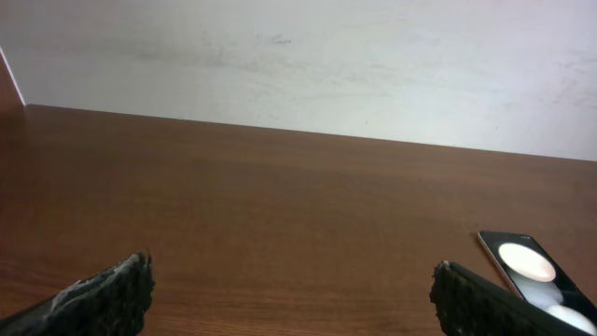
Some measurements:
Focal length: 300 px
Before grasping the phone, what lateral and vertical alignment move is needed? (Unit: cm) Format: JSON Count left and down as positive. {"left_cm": -26, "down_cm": 18}
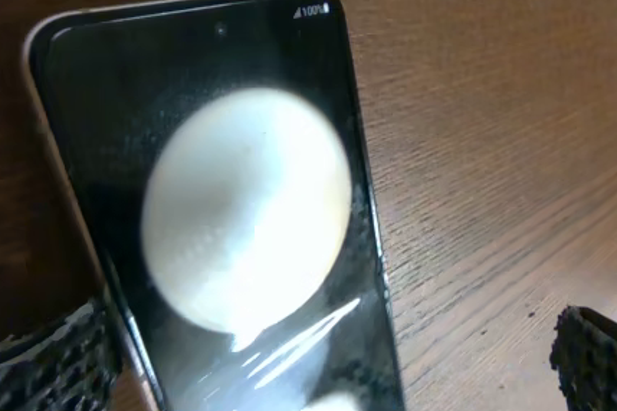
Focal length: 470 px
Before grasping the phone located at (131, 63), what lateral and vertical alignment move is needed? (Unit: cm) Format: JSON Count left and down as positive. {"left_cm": 4, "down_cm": -5}
